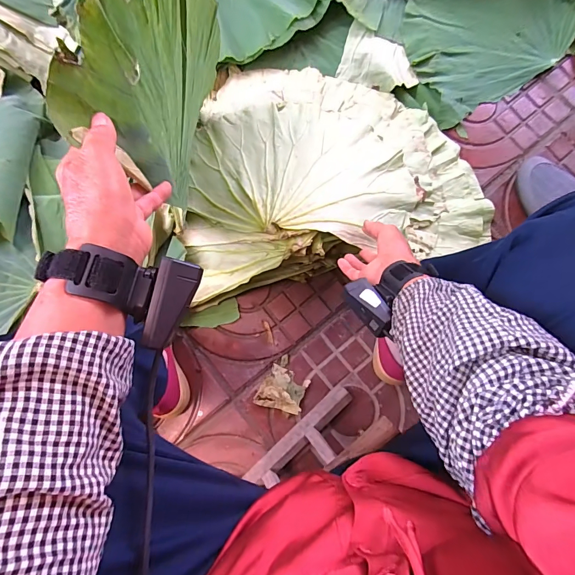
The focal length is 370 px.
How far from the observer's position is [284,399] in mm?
693

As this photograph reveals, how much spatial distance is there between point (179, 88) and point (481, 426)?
1.496 feet

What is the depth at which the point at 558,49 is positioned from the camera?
2.542 feet

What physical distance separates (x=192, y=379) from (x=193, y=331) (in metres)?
0.090

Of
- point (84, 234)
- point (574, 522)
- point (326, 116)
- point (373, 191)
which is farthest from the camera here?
point (326, 116)

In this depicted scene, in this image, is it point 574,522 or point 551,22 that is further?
point 551,22

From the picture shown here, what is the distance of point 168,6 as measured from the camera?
1.209 ft

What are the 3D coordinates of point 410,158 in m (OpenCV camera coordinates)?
(0.233, -0.243, 0.705)

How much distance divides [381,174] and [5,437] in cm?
62.6

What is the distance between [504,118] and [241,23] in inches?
22.23

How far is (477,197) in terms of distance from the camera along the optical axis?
738 mm

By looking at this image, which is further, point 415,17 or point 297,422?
point 415,17

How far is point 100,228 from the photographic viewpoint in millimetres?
253

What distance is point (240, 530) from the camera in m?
0.302

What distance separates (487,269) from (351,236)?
0.817 feet

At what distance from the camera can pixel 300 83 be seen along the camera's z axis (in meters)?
0.744

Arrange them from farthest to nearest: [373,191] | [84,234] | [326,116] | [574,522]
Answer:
[326,116] → [373,191] → [84,234] → [574,522]

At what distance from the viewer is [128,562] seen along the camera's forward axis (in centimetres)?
26.8

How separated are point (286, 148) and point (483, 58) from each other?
47.0 centimetres

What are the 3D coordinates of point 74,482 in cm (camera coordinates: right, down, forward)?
(-12.1, 11.0, 21.2)

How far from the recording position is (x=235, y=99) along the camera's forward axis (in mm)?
737

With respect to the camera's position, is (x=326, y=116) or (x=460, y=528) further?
(x=326, y=116)

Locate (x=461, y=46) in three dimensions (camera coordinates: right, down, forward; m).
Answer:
(0.356, -0.492, 0.763)
